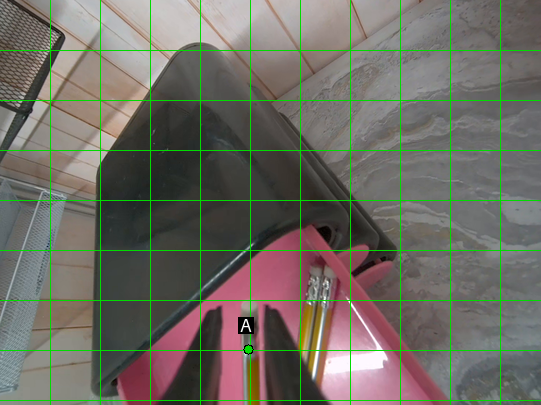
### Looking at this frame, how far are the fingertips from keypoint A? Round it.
2 centimetres

